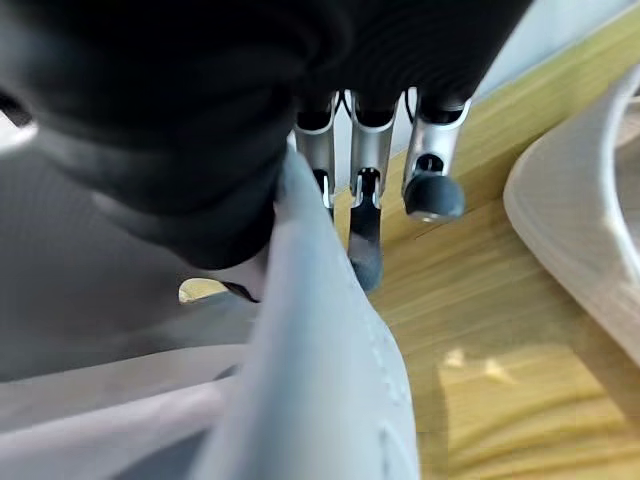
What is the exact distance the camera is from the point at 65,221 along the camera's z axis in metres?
0.098

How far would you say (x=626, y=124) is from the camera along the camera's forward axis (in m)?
0.155

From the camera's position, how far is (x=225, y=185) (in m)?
0.061

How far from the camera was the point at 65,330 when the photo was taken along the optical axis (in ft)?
0.450

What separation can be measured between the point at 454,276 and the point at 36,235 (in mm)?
213

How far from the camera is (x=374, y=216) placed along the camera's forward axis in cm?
12.5

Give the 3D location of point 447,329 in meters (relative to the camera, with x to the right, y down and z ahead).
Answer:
(0.080, 0.042, 0.175)

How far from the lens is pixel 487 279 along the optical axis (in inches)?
7.36

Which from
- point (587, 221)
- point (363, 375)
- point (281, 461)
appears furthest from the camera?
point (587, 221)

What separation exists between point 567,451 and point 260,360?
0.378ft

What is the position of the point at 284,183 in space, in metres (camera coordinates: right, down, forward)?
(-0.005, -0.018, 0.077)

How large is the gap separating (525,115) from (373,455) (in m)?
0.239

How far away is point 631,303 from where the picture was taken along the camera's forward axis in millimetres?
124

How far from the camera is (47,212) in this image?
0.310ft

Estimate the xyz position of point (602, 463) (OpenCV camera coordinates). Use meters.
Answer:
(0.095, 0.066, 0.096)

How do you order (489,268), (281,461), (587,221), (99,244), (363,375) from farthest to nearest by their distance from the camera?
(489,268) > (587,221) > (99,244) > (363,375) > (281,461)

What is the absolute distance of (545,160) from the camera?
18.8 centimetres

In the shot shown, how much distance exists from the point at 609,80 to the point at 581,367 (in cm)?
18.9

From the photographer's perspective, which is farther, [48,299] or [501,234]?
[501,234]

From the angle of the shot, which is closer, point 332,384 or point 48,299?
point 332,384

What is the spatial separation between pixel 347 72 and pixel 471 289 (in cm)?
16.6

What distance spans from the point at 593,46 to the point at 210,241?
0.261 meters
